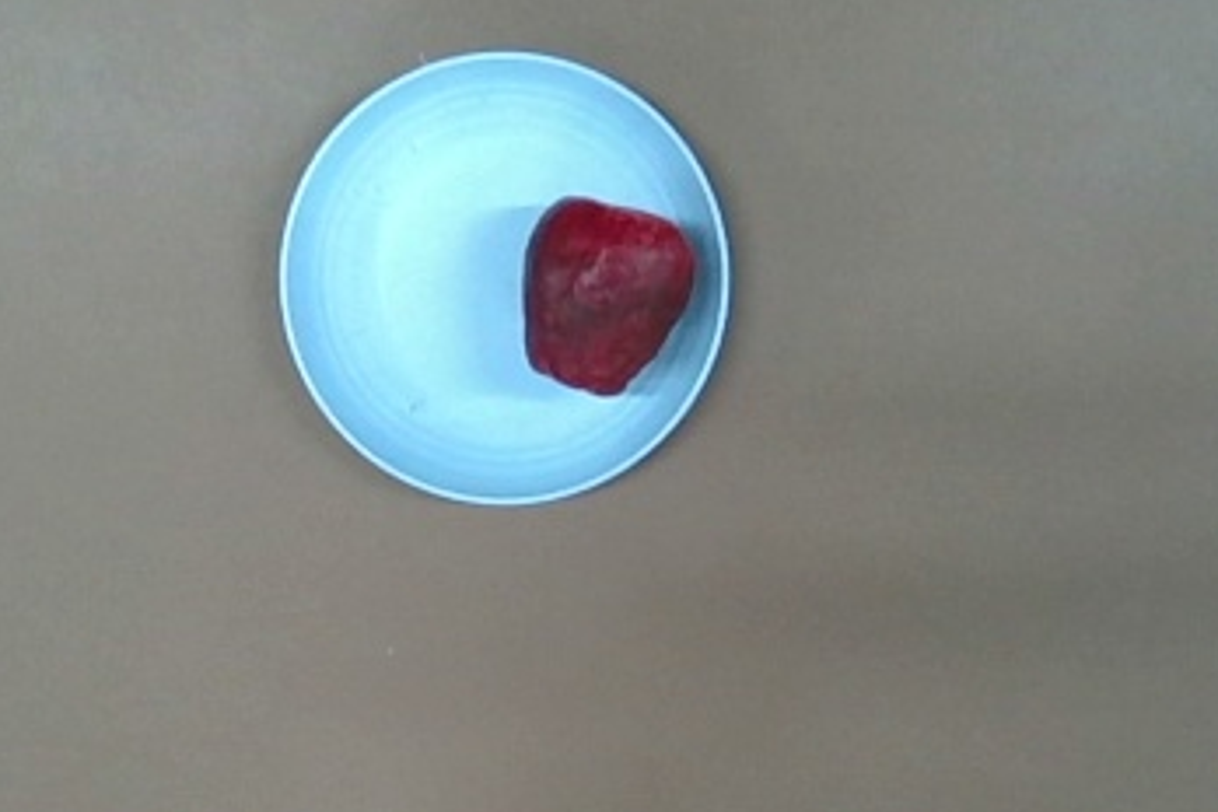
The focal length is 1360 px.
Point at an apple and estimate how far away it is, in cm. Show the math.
Location: (610, 292)
Opposite edges: (581, 390), (627, 207)
Span in the image = sqrt((627 - 581)^2 + (390 - 207)^2) = 189 px
Actual span ≈ 8.0 cm
Depth = focal length * actual span / span in the image = 1360 * 8.0 / 189 = 57.6 cm
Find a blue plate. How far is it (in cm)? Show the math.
Location: (418, 285)
Opposite edges: (278, 280), (733, 280)
Span in the image = 733 - 278 = 455 px
Actual span ≈ 20.3 cm
Depth = focal length * actual span / span in the image = 1360 * 20.3 / 455 = 60.7 cm
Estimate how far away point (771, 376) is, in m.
0.63
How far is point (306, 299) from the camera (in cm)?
61.5
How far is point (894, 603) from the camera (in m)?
0.65
